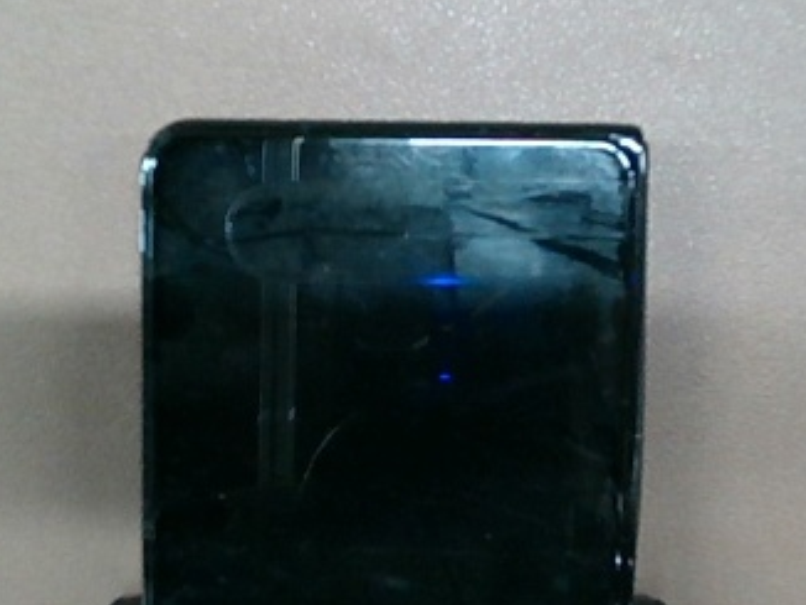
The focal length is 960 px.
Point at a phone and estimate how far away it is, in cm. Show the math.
Position in the image: (394, 312)
Edges: (147, 488), (636, 488)
Apparent span = 636 - 147 = 489 px
Physical span ≈ 6.7 cm
Depth = focal length · physical span / apparent span = 960 · 6.7 / 489 = 13.2 cm
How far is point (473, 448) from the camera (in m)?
0.132
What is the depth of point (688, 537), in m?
0.147
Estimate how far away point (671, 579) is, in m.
0.147
